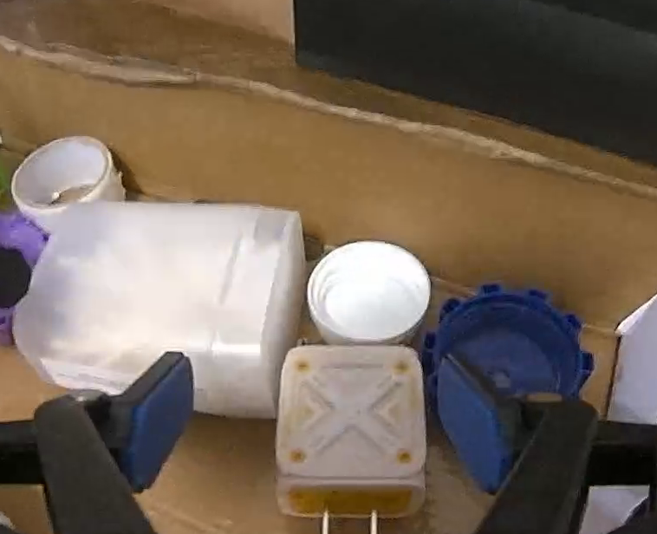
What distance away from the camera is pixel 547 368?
0.642 feet

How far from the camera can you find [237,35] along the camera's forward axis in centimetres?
35.5

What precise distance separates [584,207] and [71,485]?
0.163 meters

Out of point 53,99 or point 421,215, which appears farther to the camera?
point 53,99

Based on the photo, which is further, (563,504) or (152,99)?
(152,99)

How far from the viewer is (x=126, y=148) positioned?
25.1cm

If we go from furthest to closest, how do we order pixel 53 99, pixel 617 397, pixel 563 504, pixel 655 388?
pixel 53 99 > pixel 617 397 > pixel 655 388 > pixel 563 504

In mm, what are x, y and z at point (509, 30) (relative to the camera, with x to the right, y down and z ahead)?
(82, -105, 269)

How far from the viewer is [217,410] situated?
0.195 meters

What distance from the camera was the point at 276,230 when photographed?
19.9cm

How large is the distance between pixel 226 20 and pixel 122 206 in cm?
19.5

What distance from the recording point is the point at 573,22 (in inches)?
9.87

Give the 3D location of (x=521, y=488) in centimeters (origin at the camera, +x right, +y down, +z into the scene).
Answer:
(2.3, 2.7, 7.2)

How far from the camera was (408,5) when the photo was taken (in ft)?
0.928

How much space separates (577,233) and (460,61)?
5.23 inches

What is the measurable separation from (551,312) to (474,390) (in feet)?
0.335

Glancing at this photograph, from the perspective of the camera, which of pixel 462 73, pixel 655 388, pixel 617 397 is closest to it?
pixel 655 388

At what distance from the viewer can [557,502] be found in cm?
6.9

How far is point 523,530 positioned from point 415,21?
267 millimetres

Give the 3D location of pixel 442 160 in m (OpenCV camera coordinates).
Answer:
(0.035, -0.032, 0.194)

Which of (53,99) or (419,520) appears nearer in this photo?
(419,520)

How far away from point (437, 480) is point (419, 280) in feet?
0.218

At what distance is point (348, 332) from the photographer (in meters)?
0.205
